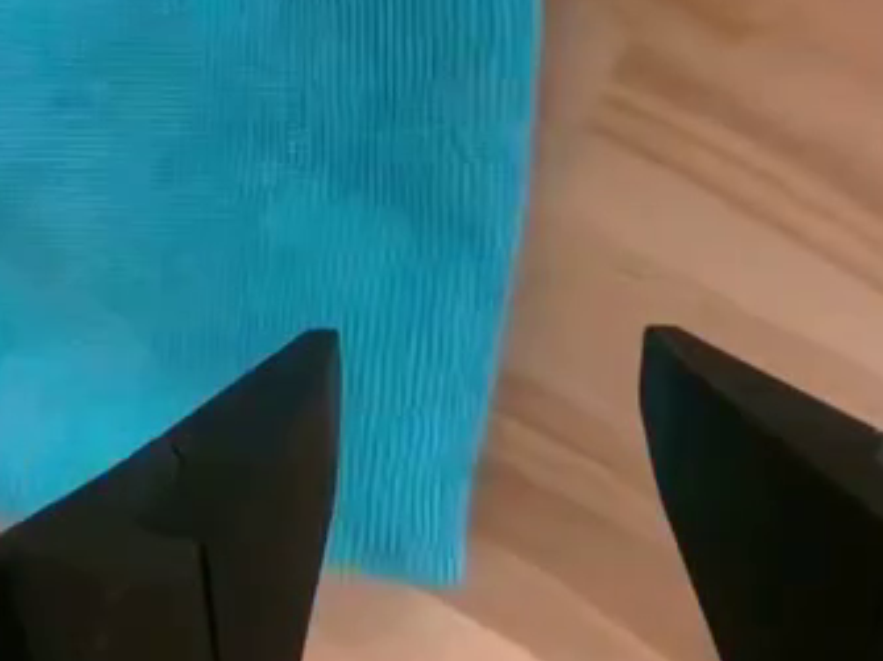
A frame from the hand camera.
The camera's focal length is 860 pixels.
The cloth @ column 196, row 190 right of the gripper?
nope

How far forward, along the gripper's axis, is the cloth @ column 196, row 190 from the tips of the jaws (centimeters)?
8.5 centimeters

